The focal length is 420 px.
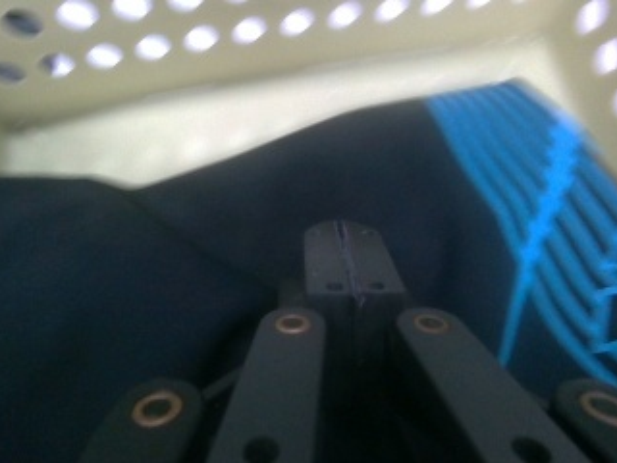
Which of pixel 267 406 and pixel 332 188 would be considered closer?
pixel 267 406

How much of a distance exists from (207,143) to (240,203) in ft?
0.111

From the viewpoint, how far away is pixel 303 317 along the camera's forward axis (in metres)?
0.074

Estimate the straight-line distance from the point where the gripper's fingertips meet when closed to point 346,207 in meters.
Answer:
0.018

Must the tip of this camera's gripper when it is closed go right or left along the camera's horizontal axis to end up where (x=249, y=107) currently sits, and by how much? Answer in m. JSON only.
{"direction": "left", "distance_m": 0.027}

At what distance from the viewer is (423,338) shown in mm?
69

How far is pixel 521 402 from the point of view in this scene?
0.181 ft

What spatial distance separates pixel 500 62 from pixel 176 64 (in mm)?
115

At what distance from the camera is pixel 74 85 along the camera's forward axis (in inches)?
5.11

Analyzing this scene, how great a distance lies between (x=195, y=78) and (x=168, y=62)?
11 millimetres

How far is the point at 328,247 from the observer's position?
3.76 inches

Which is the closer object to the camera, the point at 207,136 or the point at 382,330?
the point at 382,330

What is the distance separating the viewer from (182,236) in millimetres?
121

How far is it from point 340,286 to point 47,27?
0.349 ft

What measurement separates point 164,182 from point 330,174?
5.1 centimetres

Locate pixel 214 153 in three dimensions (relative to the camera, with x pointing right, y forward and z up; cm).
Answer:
(-3.2, 14.1, 2.6)

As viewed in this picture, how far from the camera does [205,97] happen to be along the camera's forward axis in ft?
0.479

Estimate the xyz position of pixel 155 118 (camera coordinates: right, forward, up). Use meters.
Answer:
(-0.053, 0.144, 0.039)

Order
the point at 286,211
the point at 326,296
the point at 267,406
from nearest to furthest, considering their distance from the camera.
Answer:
the point at 267,406
the point at 326,296
the point at 286,211

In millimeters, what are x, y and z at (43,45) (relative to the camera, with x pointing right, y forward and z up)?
(-75, 116, 53)

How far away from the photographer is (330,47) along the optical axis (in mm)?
138

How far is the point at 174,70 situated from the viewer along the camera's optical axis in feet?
0.439

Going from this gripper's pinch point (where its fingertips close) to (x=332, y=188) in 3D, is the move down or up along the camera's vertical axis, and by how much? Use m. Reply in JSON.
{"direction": "up", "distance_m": 0.020}

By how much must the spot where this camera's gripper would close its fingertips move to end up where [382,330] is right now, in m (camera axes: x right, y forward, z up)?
(0.008, -0.032, -0.012)

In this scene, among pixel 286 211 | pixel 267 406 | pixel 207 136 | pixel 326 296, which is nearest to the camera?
pixel 267 406
